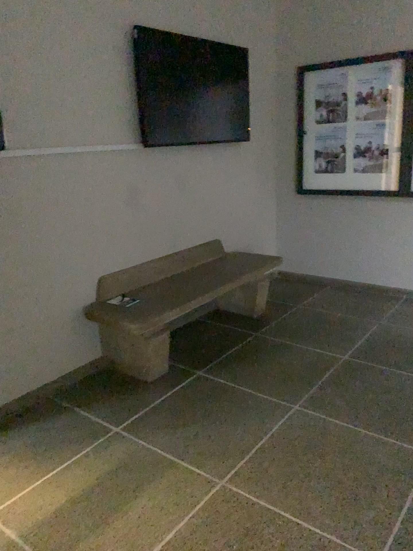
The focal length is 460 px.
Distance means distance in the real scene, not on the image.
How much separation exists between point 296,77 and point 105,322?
2898 mm

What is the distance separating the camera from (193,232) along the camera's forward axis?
3697 millimetres

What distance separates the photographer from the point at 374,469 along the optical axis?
6.60 ft

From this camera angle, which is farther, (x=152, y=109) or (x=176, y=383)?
(x=152, y=109)

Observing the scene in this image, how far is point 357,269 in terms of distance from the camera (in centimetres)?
428

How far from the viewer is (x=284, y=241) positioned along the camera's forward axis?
4.68m

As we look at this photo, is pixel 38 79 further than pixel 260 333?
No

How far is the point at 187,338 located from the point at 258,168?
5.83 ft

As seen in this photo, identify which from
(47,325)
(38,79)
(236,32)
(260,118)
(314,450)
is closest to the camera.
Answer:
(314,450)

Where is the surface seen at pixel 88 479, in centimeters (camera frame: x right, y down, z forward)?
(-52, 94, 204)

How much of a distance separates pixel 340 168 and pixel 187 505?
322 centimetres

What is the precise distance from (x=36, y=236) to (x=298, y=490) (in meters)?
1.86

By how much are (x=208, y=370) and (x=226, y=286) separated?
2.02 ft

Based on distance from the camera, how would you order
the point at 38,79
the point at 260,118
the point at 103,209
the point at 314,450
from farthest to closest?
the point at 260,118 > the point at 103,209 > the point at 38,79 > the point at 314,450

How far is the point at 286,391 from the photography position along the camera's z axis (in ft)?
8.74

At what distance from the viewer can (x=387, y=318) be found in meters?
3.56

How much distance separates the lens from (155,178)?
128 inches

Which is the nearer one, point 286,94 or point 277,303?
point 277,303

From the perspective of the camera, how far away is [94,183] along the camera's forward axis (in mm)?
2846

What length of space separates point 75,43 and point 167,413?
7.03ft

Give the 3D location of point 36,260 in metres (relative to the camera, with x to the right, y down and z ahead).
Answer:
(-0.96, -0.05, 2.59)

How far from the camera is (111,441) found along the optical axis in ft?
7.50

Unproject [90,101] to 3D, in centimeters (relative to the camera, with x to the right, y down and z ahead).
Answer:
(-69, -100, 273)
